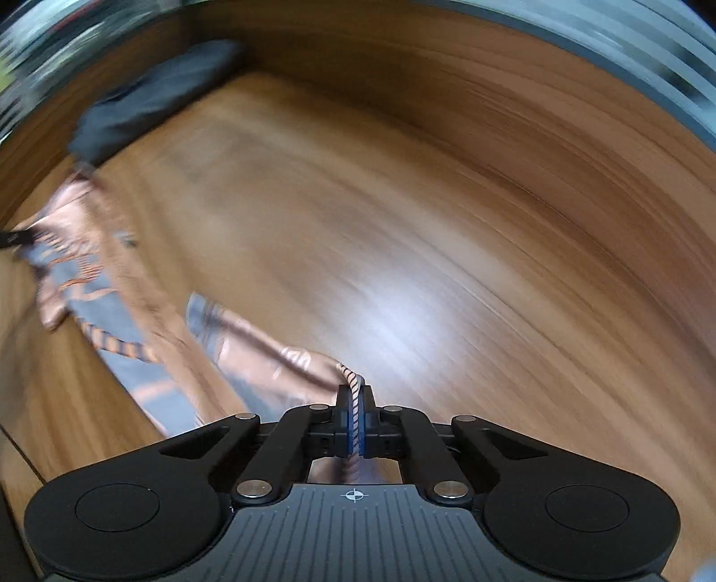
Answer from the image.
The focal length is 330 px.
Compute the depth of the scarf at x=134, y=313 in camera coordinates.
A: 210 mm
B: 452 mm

A

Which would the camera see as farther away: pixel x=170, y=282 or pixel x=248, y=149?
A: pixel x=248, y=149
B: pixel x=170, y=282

A

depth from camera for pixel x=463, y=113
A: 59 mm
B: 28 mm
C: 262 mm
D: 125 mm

C

